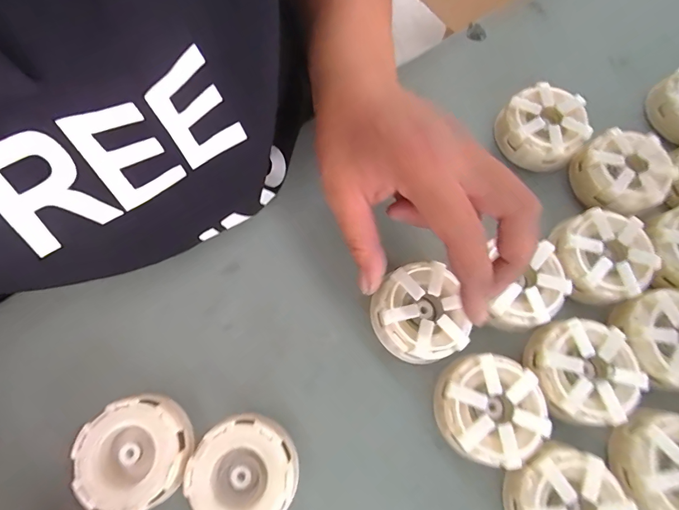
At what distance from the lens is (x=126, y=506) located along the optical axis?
212 millimetres

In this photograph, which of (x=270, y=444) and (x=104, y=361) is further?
(x=104, y=361)

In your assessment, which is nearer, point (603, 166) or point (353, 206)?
point (353, 206)

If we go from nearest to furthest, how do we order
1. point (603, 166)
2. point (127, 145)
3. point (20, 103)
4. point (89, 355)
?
point (20, 103)
point (127, 145)
point (89, 355)
point (603, 166)

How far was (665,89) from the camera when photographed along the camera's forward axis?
1.001 feet

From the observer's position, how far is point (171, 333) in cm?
25.9

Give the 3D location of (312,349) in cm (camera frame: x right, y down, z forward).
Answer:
(-1.8, 6.4, 26.4)

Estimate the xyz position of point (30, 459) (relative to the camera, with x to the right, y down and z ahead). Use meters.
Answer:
(-0.185, 0.122, 0.230)

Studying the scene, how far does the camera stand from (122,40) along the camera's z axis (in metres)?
0.167

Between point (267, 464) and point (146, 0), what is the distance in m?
0.238

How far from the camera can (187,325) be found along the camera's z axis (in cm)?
26.2

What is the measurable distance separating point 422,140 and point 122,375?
0.762 feet

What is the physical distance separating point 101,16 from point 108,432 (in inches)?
8.46

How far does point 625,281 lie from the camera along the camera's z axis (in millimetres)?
254

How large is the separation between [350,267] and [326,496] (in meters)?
0.152

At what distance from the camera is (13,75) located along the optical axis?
155 millimetres

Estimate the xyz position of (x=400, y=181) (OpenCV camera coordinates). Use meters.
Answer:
(0.031, -0.037, 0.198)

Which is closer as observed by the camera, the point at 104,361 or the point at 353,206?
the point at 353,206

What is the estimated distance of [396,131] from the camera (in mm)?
198

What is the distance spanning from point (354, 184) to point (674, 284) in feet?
0.731

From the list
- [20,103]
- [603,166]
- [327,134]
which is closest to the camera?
[20,103]

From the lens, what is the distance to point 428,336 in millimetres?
241

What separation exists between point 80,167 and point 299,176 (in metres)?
0.148
